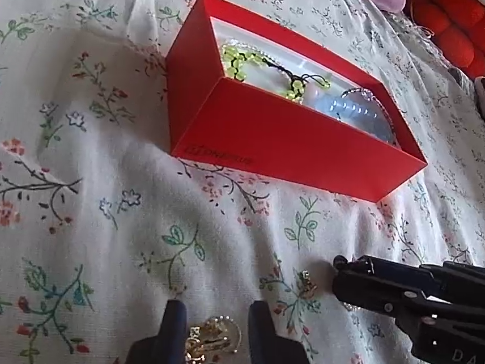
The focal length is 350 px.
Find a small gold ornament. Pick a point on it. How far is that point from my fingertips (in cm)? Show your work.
Where the fingertips would meet: pixel (214, 315), depth ≈ 13.1 cm
Small gold ornament: pixel (209, 341), depth ≈ 14.5 cm
Ahead = object depth - fingertip depth = 14.5 - 13.1 = 1.4 cm
Right of the fingertips ≈ -0.2 cm
Down from the fingertips ≈ 1.6 cm
Distance = sqrt(ahead^2 + right^2 + down^2) = sqrt(1.4^2 + (-0.2)^2 + 1.6^2) = 2.1 cm
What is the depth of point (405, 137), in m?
0.236
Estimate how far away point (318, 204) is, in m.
0.217
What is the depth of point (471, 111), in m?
0.476
